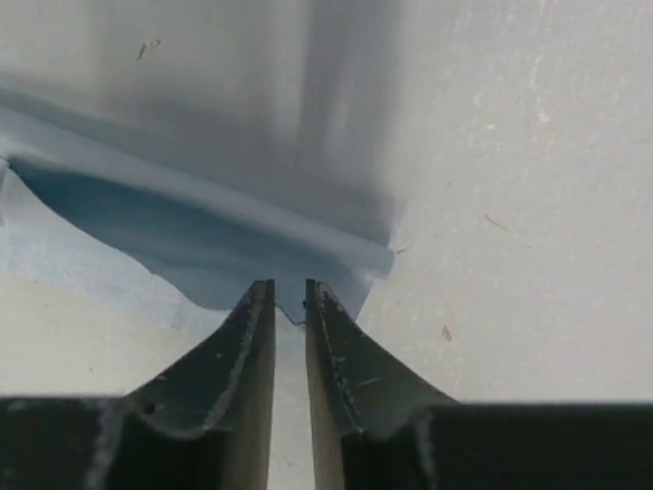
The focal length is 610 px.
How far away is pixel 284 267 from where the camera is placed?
0.179 metres

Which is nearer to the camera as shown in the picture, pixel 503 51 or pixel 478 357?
pixel 503 51

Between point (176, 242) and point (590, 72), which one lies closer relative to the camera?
point (590, 72)

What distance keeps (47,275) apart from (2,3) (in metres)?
0.086

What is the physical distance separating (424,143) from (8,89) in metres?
0.112

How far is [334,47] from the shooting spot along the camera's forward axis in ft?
0.470

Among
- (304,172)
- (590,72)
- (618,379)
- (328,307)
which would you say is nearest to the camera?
(328,307)

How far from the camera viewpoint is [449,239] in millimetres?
170

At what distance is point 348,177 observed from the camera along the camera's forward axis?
16.2 centimetres

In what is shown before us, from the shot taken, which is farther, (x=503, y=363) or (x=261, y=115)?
(x=503, y=363)

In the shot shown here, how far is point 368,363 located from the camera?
0.093m

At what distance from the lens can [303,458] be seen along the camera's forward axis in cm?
23.0

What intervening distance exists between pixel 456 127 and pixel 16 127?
11.9cm

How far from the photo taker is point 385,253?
0.173 meters

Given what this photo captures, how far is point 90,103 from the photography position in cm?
15.7

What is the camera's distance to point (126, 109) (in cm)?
15.7

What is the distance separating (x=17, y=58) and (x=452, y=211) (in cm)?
12.2

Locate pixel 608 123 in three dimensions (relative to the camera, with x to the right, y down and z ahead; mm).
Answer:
(68, -29, 147)

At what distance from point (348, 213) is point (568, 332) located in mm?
76

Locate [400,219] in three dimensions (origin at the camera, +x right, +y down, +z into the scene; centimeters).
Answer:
(2.0, -0.7, 16.8)

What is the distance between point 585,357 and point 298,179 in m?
0.103

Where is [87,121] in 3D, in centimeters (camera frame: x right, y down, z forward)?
(-6.5, -3.3, 16.0)

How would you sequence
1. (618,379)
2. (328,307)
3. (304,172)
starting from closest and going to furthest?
(328,307), (304,172), (618,379)
